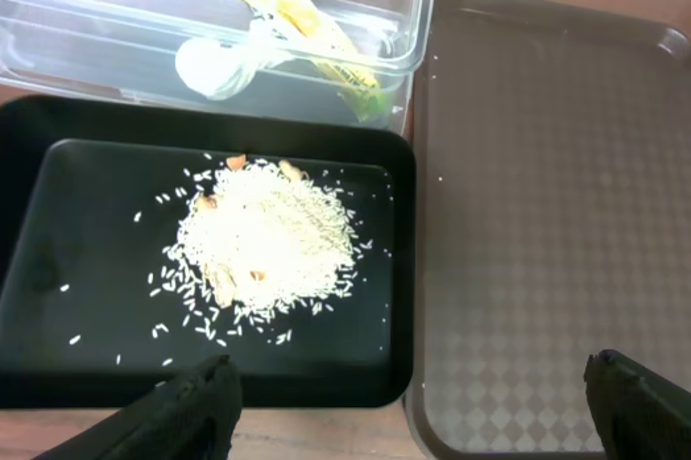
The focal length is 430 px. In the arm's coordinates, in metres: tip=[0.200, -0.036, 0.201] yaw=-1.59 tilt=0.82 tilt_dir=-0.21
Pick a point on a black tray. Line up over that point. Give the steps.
Black tray: pixel (65, 249)
Spot straight below the gripper: (347, 374)
Offset right in the picture ≈ -0.190 m
Offset up in the picture ≈ 0.076 m
Picture right, in the arm's axes = (cos(yaw), sin(yaw)) = (cos(-1.59), sin(-1.59)) = (-0.019, -1.000)
Picture up, in the arm's axes = (-sin(yaw), cos(yaw)) = (1.000, -0.019)
Move = offset right × picture right + offset up × picture up = -0.190 × (-0.019, -1.000) + 0.076 × (1.000, -0.019) = (0.080, 0.189) m
New position = tip + move = (0.200, -0.036) + (0.080, 0.189) = (0.280, 0.153) m
Length of the move = √(0.080² + 0.189²) = 0.205 m
Lined up before the move (within 0.02 m)? 0.205 ≥ 0.02, so no
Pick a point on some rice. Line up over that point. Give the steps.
Rice: pixel (263, 236)
Spot straight below the gripper: (347, 374)
Offset right in the picture ≈ -0.064 m
Offset up in the picture ≈ 0.092 m
Picture right, in the arm's axes = (cos(yaw), sin(yaw)) = (cos(-1.59), sin(-1.59)) = (-0.019, -1.000)
Picture up, in the arm's axes = (-sin(yaw), cos(yaw)) = (1.000, -0.019)
Move = offset right × picture right + offset up × picture up = -0.064 × (-0.019, -1.000) + 0.092 × (1.000, -0.019) = (0.093, 0.062) m
New position = tip + move = (0.200, -0.036) + (0.093, 0.062) = (0.293, 0.026) m
Length of the move = √(0.093² + 0.062²) = 0.112 m
Lined up before the move (within 0.02 m)? 0.112 ≥ 0.02, so no
